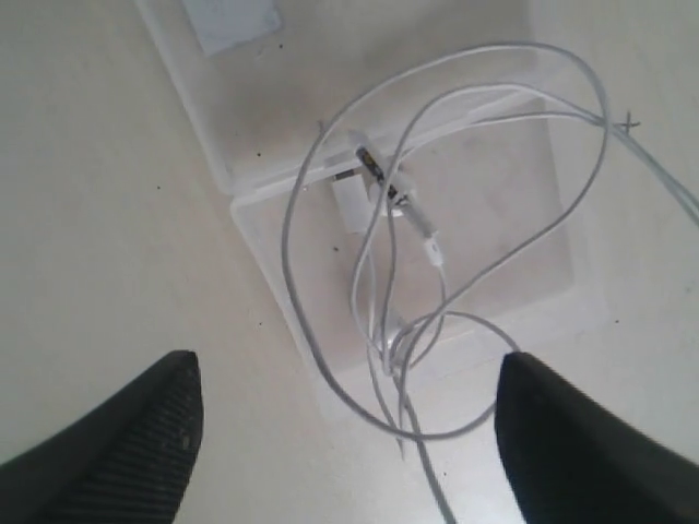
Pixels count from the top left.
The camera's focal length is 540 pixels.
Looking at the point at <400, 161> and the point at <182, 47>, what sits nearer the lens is the point at <182, 47>.
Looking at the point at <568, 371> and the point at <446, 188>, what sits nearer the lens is the point at <446, 188>.
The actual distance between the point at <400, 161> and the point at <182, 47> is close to 7 cm.
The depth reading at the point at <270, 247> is 19 cm.
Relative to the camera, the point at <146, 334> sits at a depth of 19 cm.
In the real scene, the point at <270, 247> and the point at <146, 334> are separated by 6 cm, point to point.
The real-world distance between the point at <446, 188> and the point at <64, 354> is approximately 15 cm.
